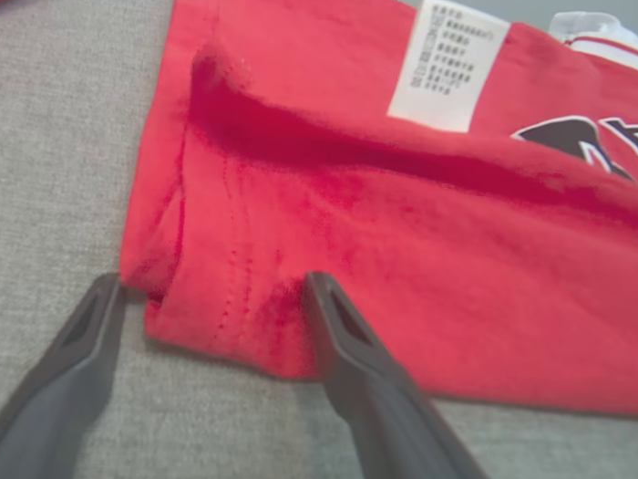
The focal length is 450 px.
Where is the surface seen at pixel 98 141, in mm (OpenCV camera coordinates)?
(-63, -28, 119)

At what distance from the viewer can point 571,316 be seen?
126 millimetres

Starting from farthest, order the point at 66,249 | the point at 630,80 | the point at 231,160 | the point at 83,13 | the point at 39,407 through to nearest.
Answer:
the point at 630,80 → the point at 83,13 → the point at 231,160 → the point at 66,249 → the point at 39,407

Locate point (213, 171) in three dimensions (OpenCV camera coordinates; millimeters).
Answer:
(-27, -18, 115)

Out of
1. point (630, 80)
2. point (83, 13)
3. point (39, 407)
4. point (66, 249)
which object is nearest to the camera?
point (39, 407)

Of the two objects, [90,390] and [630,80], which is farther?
[630,80]

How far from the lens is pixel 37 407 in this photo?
6.1 cm

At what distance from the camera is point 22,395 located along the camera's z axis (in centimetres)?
6.2

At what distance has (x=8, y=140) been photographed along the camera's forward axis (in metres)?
0.107

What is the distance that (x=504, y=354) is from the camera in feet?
0.380

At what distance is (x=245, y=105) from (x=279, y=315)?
0.178ft

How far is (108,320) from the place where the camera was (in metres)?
0.080

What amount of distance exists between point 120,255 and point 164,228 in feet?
0.041

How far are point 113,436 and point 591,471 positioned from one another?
111mm

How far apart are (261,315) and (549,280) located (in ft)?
0.252

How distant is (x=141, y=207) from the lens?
105 millimetres

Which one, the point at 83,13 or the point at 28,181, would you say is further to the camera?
the point at 83,13

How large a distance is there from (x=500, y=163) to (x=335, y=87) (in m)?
0.069

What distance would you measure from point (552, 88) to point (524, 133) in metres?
0.049

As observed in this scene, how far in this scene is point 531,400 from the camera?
0.389 ft

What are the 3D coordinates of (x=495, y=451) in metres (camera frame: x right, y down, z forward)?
(0.039, 0.048, 0.113)

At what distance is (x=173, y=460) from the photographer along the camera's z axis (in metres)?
0.083
